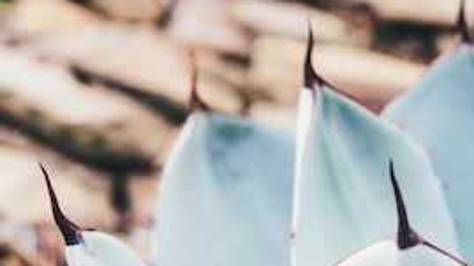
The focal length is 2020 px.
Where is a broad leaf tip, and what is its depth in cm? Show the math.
Position in the image: (402, 217)
Edges: (392, 161), (409, 247)
Apparent size = √((409 − 392)² + (247 − 161)²) = 88 px
True size ≈ 2.4 cm
Depth = focal length × true size / apparent size = 2020 × 2.4 / 88 = 55.1 cm
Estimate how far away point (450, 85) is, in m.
0.715
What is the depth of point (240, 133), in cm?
71.4
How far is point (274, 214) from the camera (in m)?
0.718
